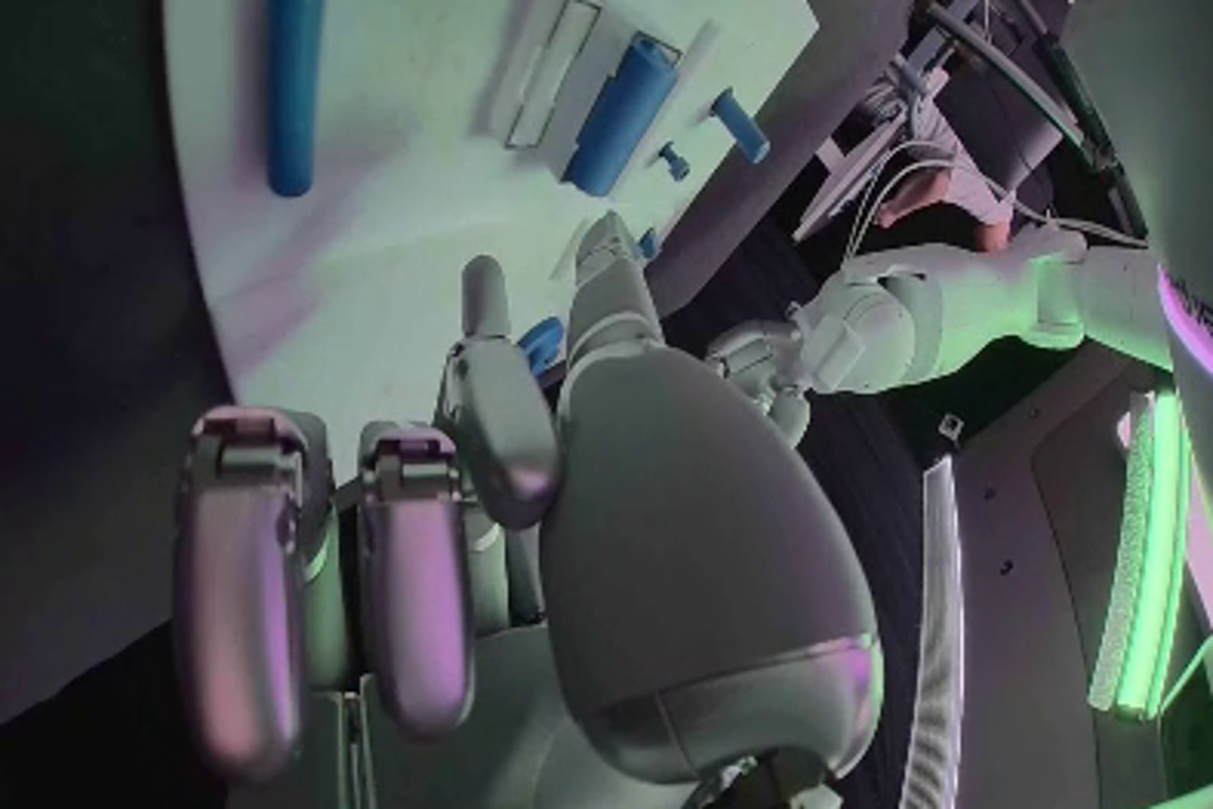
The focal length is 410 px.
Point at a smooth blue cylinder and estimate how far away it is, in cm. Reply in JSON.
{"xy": [644, 75], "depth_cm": 14.3}
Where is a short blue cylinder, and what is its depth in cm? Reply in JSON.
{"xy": [728, 112], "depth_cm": 23.5}
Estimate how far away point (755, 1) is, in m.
0.188
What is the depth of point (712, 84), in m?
0.225
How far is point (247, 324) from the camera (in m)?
0.134
